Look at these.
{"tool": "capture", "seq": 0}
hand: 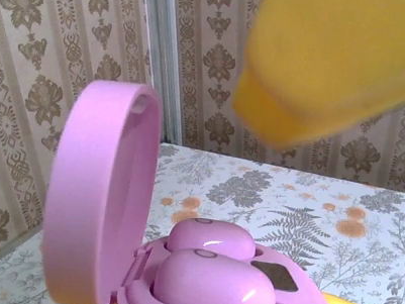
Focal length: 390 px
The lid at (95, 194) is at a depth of 0.05 meters.
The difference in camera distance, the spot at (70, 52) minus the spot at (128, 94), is 0.55 meters.
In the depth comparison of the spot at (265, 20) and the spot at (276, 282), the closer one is the spot at (265, 20).
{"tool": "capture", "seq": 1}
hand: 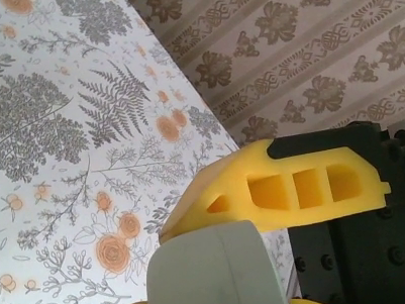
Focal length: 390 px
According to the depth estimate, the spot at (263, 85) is 0.69 meters from the camera.
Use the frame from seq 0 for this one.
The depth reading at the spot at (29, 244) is 0.53 meters.
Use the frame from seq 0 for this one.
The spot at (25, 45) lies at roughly 0.54 meters from the camera.
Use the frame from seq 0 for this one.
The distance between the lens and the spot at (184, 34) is 0.77 meters.
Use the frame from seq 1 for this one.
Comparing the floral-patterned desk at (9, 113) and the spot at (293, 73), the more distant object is the spot at (293, 73).
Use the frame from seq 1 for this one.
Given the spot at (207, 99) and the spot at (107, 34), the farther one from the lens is the spot at (207, 99).
